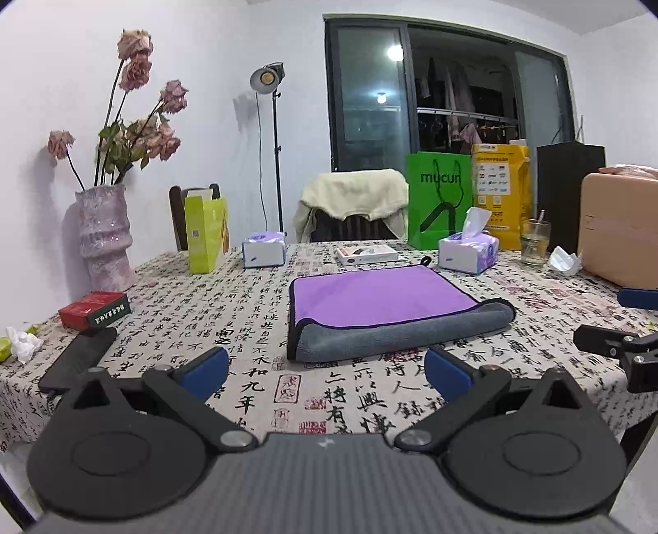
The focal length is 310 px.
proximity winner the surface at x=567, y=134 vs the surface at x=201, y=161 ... the surface at x=201, y=161
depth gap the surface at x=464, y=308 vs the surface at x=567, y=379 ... 1.1ft
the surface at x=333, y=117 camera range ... 6.8ft
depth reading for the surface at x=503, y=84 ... 9.3ft
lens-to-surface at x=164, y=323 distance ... 1.4ft
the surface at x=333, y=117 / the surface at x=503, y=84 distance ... 8.6ft
